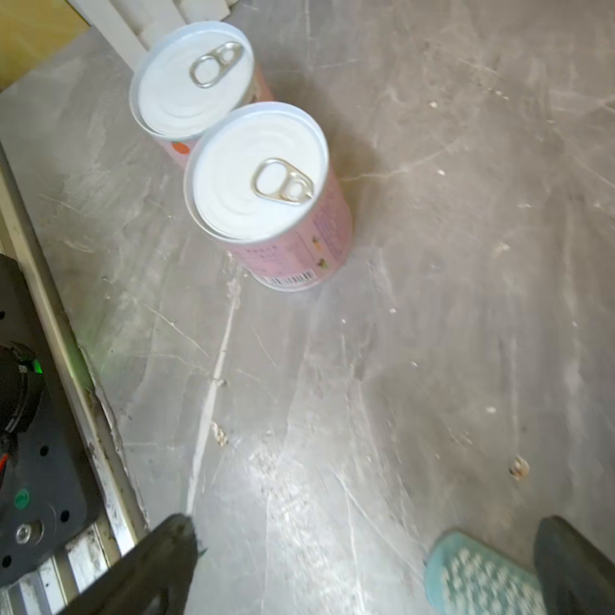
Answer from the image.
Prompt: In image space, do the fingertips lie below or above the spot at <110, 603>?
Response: above

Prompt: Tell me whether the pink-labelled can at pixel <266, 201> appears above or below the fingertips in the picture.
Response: above

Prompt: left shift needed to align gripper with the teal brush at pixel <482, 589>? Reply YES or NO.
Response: NO

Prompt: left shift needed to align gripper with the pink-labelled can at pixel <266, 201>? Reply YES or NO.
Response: YES

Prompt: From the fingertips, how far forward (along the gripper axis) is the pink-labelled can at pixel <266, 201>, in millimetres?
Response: about 124 millimetres

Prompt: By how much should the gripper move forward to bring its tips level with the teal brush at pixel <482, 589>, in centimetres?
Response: about 3.8 centimetres

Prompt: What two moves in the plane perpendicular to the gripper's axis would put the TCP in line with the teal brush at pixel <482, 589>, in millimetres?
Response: right: 57 millimetres, down: 88 millimetres

